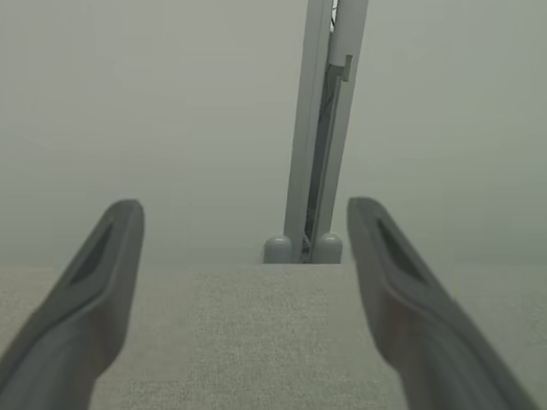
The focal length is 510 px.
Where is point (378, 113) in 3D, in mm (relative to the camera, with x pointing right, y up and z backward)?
(140, 123, -681)

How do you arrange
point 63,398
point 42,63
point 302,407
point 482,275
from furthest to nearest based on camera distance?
point 42,63
point 482,275
point 302,407
point 63,398

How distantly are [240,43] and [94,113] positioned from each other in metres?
0.201

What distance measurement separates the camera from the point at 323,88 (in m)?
0.655

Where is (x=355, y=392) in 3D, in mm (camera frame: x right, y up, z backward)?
(48, -111, -309)

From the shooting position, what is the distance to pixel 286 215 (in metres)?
0.726

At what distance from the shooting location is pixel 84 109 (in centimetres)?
62.0

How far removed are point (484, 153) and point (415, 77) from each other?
0.157 metres

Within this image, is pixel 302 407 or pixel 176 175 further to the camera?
pixel 176 175

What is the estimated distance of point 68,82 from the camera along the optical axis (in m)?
0.603

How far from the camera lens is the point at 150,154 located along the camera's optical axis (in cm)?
65.7

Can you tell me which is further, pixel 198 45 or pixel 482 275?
pixel 198 45

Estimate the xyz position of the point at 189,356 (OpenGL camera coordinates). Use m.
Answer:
(-0.053, -0.096, -0.327)

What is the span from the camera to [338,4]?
61.3cm

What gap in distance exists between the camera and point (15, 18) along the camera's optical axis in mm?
562

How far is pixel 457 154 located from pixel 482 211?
105 mm

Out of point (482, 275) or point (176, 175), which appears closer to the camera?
point (482, 275)

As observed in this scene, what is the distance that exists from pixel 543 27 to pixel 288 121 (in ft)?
1.133

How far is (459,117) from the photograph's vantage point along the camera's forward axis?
693 millimetres

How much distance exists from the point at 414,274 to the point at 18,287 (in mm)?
380

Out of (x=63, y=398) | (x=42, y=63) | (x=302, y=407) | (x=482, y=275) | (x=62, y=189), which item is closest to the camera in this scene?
(x=63, y=398)

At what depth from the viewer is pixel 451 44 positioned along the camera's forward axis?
2.120ft

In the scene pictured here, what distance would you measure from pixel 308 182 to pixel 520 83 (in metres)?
0.309
